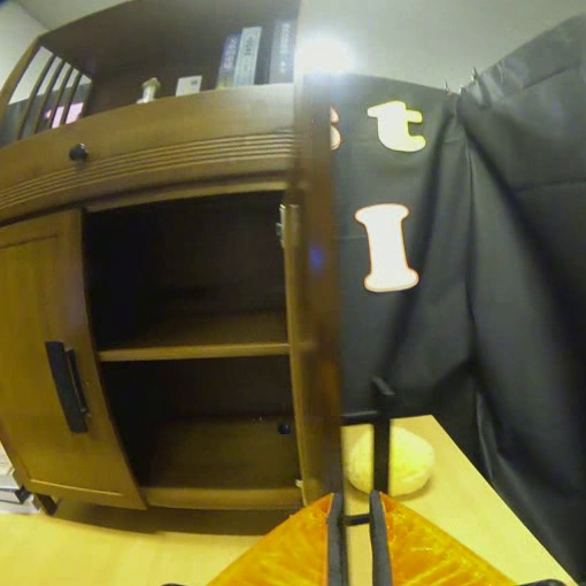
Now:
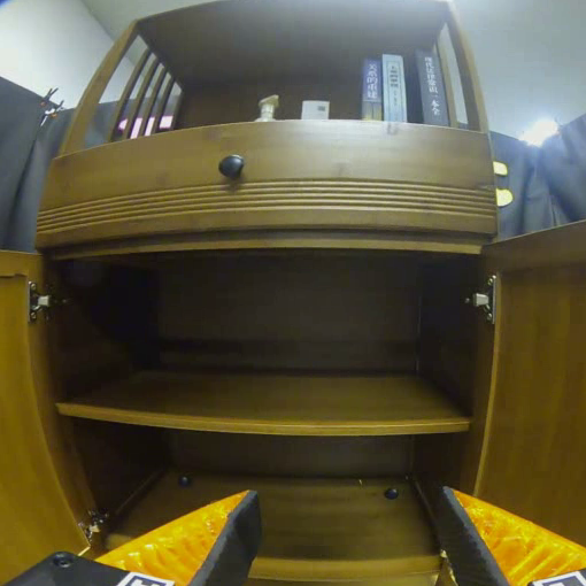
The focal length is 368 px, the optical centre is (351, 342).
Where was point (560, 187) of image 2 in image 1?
[474, 131]
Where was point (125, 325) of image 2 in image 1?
hidden
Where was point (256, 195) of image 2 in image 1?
[98, 170]
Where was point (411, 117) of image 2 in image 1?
[257, 79]
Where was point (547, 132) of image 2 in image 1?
[466, 81]
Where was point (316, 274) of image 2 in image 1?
[201, 227]
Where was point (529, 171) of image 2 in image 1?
[447, 118]
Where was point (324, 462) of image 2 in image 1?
[225, 403]
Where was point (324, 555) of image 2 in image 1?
[207, 485]
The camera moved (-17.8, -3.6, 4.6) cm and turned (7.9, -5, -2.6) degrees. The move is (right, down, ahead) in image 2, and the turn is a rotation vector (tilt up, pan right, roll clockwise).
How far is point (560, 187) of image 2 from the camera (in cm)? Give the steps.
In image 1: (474, 131)
Lens distortion: too large to triangulate
Estimated depth ~ 101.1 cm
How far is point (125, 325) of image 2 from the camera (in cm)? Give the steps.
In image 1: hidden, so can't triangulate
Estimated depth ~ 59.7 cm
